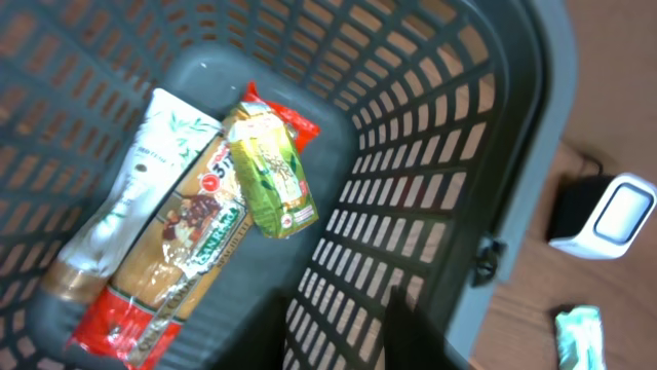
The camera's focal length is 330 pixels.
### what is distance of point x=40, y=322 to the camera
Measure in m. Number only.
0.312

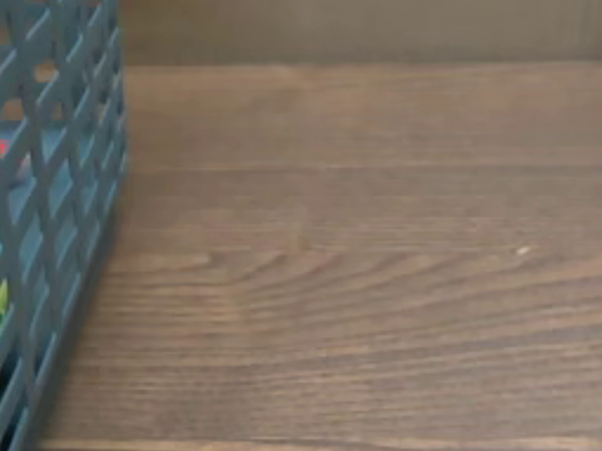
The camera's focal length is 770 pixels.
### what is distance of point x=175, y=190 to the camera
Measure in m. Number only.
0.462

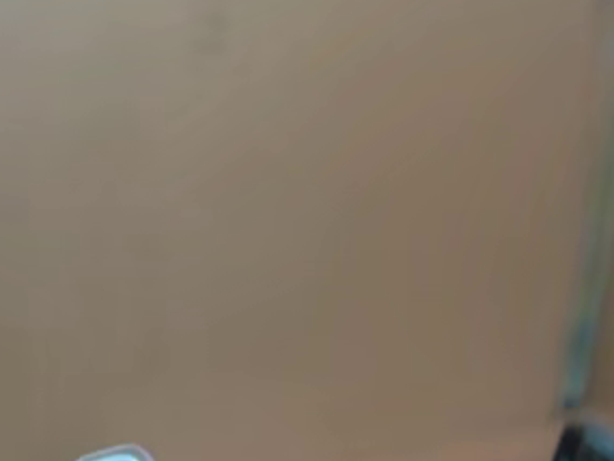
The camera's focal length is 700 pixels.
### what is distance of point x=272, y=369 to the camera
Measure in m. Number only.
0.861

